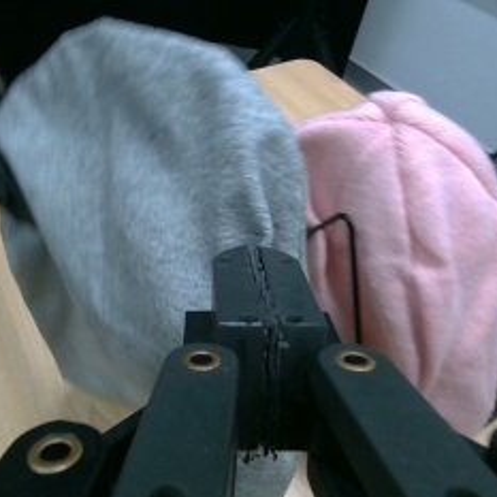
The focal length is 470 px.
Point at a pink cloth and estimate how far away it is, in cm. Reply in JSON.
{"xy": [399, 169], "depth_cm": 20.3}
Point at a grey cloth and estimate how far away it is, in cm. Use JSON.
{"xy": [141, 135], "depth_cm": 14.4}
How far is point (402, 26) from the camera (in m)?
1.515
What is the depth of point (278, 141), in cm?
12.8
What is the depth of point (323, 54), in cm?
146.8
